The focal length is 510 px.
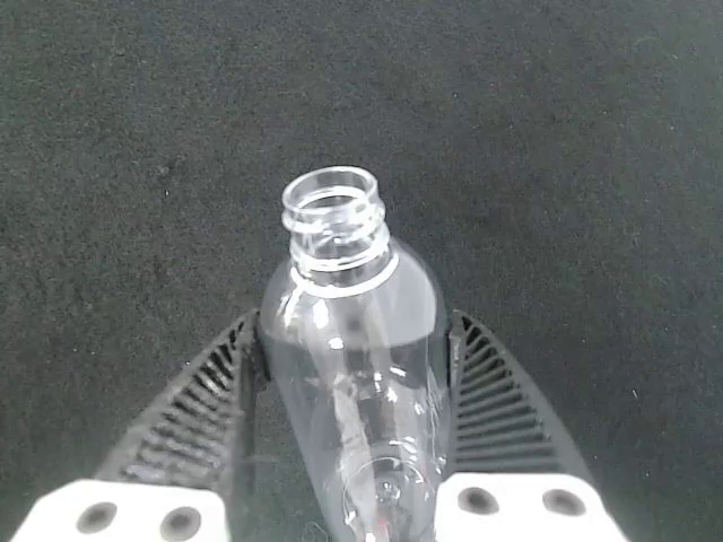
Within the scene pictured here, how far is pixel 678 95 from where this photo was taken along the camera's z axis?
9.74 inches

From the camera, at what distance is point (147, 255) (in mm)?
231

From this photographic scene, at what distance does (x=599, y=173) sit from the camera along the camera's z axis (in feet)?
0.785

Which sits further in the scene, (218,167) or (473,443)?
(218,167)

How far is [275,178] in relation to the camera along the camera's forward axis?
9.40 inches

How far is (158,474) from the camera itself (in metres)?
0.086

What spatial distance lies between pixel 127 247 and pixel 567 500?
0.210 metres

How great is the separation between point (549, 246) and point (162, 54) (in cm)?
20.7

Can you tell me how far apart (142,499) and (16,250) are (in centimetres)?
20.0

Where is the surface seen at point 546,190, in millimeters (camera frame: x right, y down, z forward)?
(88, -35, 237)

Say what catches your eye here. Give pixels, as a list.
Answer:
- clear plastic bottle (351,374)

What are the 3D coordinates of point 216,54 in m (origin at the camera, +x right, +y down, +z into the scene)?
(-0.068, -0.103, 0.252)

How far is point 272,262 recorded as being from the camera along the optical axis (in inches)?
9.09

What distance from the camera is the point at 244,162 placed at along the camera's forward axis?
9.48 inches

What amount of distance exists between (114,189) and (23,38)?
0.096 meters

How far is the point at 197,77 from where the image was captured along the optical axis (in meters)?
0.250

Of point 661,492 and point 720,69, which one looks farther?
point 720,69

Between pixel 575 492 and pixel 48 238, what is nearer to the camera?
pixel 575 492
